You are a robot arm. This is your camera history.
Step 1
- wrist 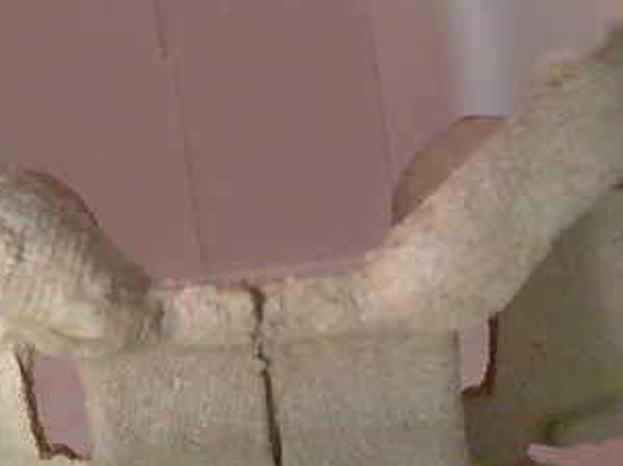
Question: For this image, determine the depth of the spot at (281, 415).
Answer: 6.2 cm.

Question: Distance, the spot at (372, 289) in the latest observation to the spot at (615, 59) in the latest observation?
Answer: 2.5 cm.

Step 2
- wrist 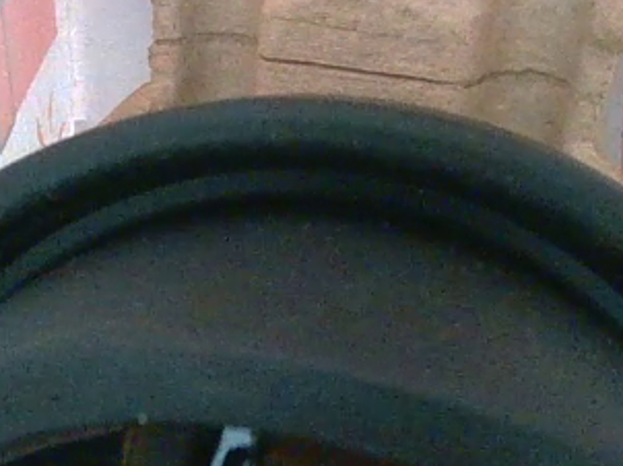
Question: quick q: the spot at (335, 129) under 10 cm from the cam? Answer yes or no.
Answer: Yes.

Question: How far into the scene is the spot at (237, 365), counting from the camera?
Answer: 5.0 cm.

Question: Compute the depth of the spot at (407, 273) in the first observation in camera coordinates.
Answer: 6.1 cm.

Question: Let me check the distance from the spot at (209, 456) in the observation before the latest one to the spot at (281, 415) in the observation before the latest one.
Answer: 0.6 cm.

